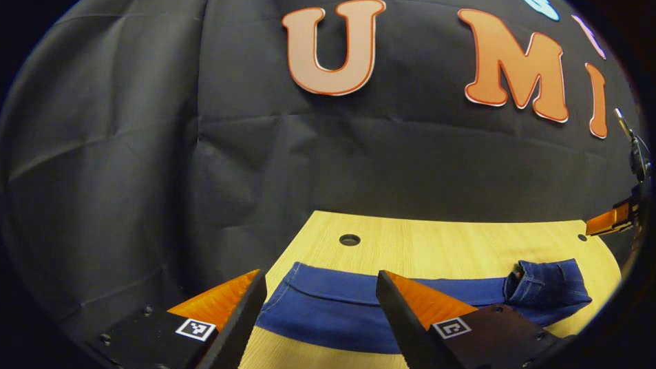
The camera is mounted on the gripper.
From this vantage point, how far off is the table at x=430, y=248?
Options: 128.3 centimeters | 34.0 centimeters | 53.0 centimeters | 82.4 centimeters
53.0 centimeters
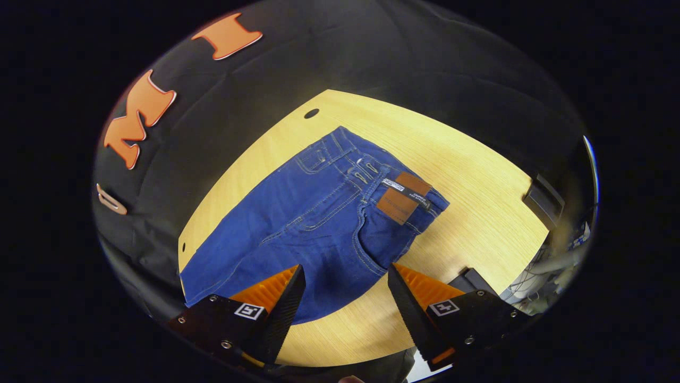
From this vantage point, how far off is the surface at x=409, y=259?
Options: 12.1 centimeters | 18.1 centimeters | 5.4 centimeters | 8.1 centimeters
18.1 centimeters
